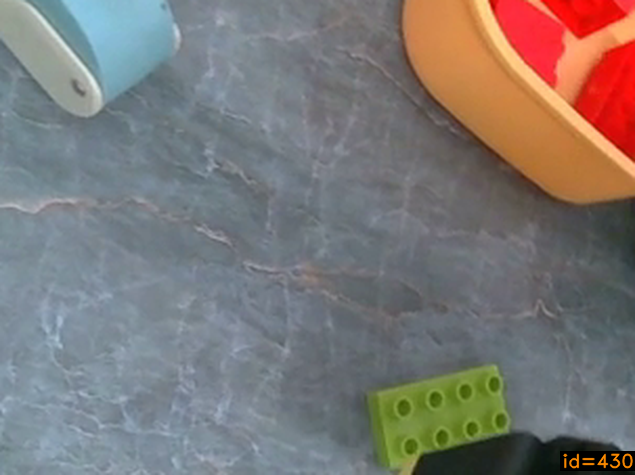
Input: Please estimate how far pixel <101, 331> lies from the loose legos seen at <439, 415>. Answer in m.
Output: about 0.142m
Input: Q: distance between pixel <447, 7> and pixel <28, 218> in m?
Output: about 0.176m
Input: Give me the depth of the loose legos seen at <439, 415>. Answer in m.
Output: about 0.337m
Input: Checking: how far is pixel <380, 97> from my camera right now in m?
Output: about 0.362m
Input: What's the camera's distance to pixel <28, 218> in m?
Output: about 0.282m
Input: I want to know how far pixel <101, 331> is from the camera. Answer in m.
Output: about 0.287m
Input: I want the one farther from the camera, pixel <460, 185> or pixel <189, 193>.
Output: pixel <460, 185>
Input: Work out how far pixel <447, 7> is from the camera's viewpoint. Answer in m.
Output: about 0.328m
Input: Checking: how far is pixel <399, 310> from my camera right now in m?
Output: about 0.349m
